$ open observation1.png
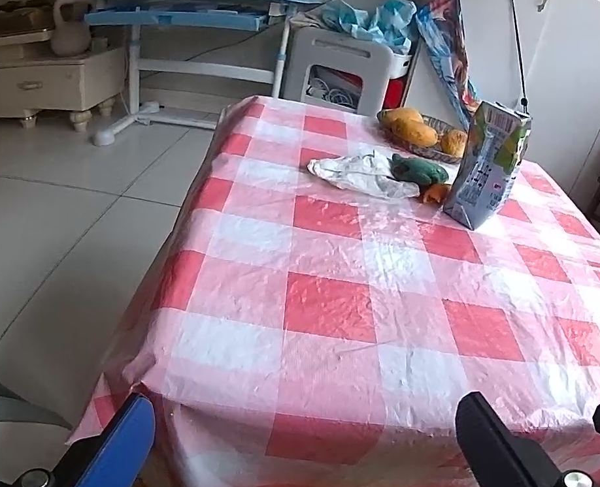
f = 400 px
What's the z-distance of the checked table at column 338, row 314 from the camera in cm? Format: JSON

{"result_cm": 24.9}

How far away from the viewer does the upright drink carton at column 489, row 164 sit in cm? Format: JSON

{"result_cm": 34.9}

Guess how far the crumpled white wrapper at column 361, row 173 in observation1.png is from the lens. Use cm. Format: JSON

{"result_cm": 41.0}

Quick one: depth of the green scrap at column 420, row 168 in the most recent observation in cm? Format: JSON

{"result_cm": 41.4}

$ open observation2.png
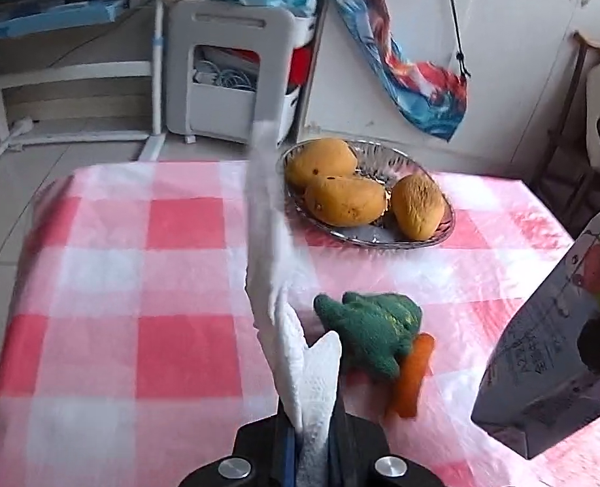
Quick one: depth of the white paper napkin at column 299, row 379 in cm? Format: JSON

{"result_cm": 9.8}

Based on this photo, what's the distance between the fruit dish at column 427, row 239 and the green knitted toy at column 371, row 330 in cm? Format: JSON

{"result_cm": 12.7}

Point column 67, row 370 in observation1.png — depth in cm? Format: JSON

{"result_cm": 63.0}

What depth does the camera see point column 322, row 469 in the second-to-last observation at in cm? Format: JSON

{"result_cm": 21.4}

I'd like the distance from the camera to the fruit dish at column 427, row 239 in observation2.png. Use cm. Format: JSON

{"result_cm": 30.9}

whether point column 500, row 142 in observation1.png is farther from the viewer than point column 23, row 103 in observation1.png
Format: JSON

{"result": false}

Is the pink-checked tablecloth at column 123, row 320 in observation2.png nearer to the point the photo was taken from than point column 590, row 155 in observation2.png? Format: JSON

{"result": true}

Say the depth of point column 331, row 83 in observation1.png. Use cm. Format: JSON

{"result_cm": 134.7}

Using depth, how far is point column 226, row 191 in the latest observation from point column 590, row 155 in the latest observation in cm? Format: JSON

{"result_cm": 129.3}

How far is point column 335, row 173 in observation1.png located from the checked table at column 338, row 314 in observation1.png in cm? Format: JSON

{"result_cm": 19.4}

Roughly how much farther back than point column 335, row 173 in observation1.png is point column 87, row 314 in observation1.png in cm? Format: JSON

{"result_cm": 33.7}

